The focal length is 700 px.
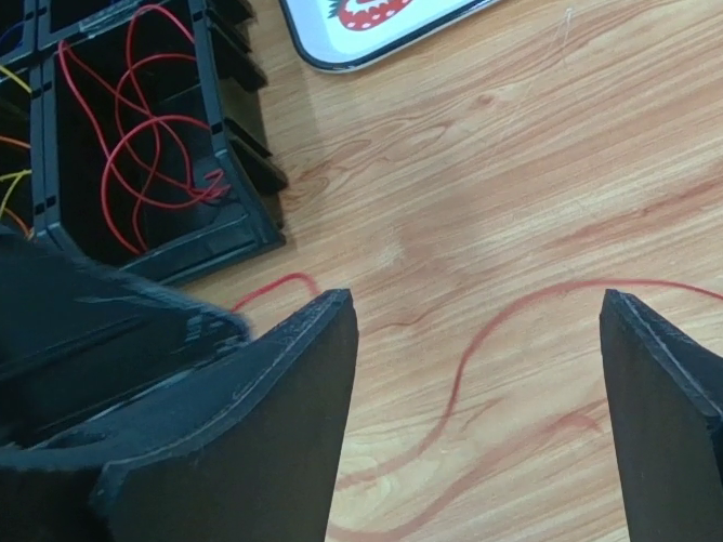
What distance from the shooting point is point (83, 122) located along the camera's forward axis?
0.483 meters

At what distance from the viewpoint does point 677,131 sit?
378 mm

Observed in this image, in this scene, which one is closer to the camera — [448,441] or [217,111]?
[448,441]

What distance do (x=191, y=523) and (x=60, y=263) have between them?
0.167 m

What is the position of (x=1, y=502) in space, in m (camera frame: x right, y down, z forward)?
(-0.023, 0.015, 0.051)

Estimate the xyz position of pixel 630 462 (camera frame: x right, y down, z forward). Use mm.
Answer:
(46, 33, 116)

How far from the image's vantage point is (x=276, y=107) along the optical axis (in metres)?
0.503

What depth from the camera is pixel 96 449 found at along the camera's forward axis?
0.074m

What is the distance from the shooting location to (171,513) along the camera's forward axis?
0.225ft

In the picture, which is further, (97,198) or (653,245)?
(97,198)

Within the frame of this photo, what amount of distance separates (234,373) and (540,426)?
0.288 meters

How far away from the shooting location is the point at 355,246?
442mm

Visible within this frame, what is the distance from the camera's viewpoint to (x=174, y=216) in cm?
49.9

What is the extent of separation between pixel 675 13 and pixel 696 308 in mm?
190

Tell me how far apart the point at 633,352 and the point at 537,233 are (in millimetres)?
292

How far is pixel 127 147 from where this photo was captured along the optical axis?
50.7cm

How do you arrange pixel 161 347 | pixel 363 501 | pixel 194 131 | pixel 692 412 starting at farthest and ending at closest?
pixel 194 131, pixel 363 501, pixel 161 347, pixel 692 412

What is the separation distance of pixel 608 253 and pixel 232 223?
0.722ft

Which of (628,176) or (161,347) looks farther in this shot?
(628,176)

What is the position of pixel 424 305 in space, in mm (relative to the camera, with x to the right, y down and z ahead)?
(38, 20, 410)

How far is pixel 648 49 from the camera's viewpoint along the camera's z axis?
40.1 centimetres

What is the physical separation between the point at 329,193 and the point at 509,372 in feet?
0.555

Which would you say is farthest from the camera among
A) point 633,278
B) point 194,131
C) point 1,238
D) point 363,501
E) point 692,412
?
point 194,131
